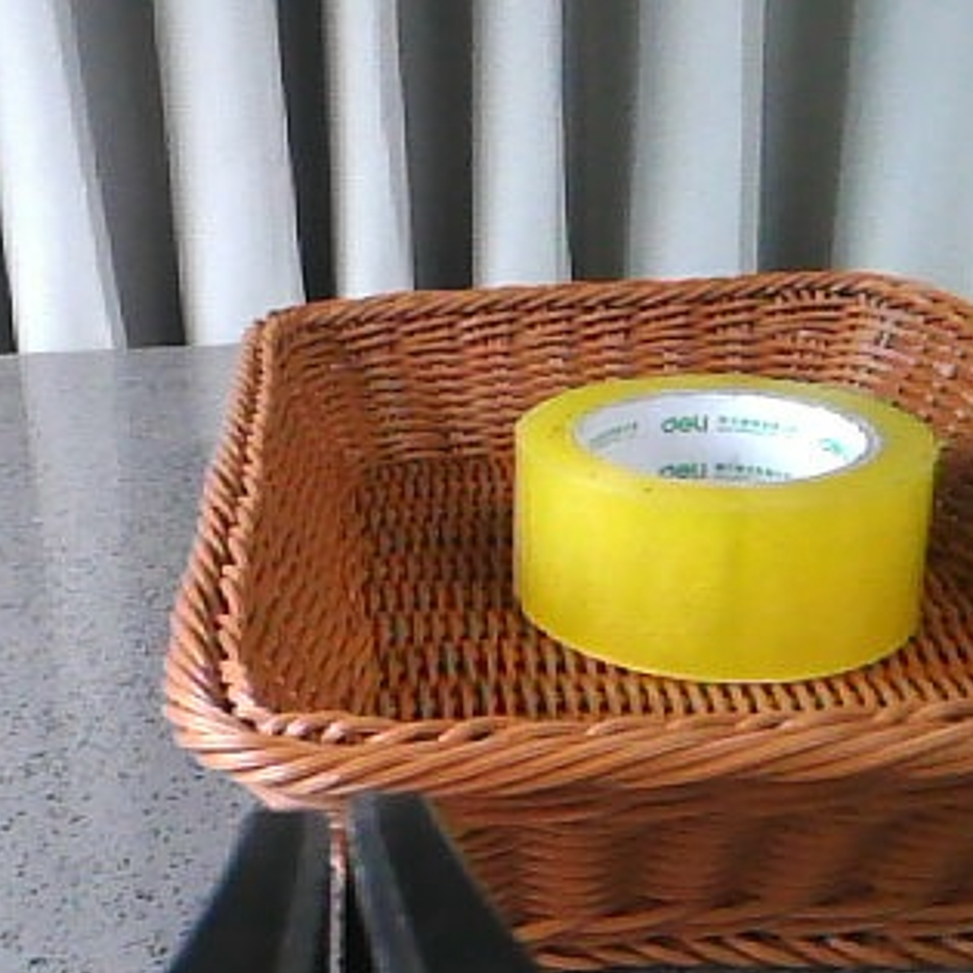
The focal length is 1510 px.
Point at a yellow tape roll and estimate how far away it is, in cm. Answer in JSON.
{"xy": [718, 526], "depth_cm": 37.3}
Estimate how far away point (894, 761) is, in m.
0.25
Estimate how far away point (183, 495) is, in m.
0.57
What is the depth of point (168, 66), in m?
0.74
